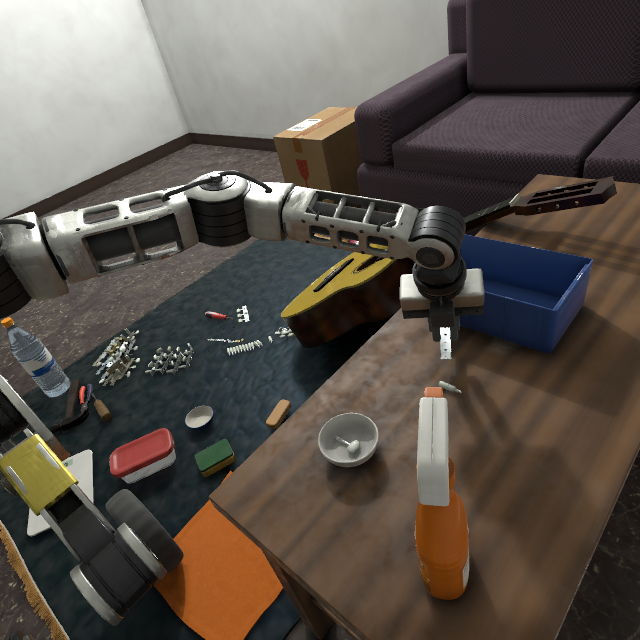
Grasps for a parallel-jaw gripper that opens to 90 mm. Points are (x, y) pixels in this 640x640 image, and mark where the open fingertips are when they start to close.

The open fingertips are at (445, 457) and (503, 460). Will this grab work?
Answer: No

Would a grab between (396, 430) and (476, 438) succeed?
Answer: Yes

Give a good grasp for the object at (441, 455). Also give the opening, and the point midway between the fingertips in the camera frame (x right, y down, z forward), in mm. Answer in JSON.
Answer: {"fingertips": [[408, 447], [462, 450]], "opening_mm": 47, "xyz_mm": [101, 113, 417]}

